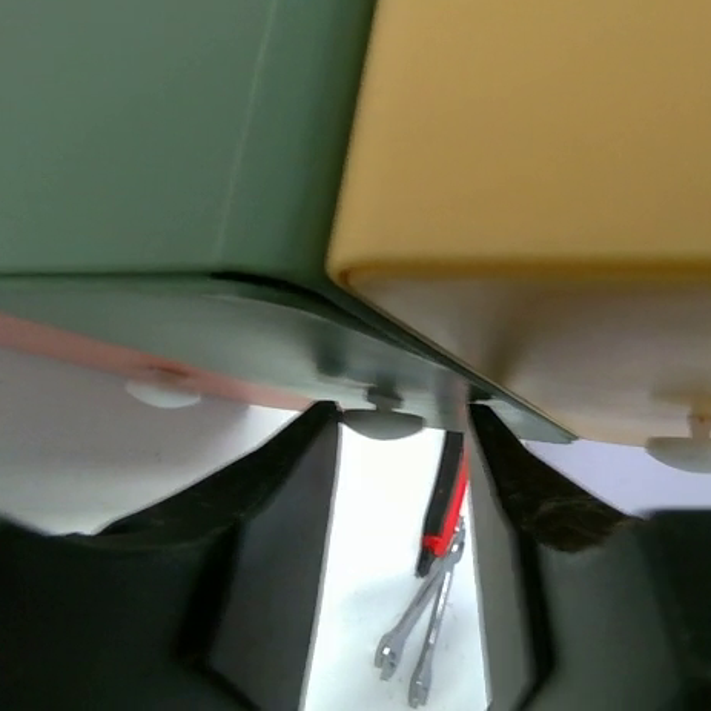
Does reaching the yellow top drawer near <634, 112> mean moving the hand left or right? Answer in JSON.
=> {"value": "right"}
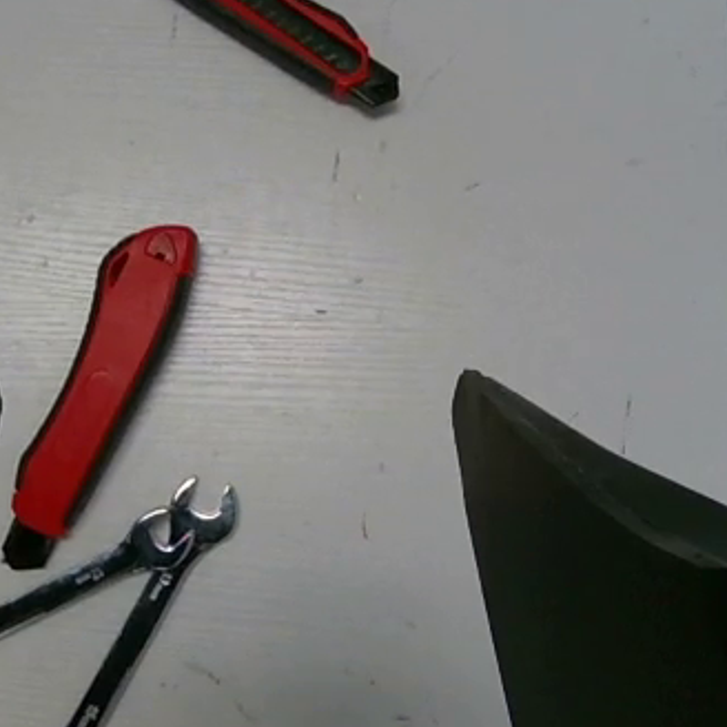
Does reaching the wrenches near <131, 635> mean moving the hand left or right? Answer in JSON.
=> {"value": "left"}
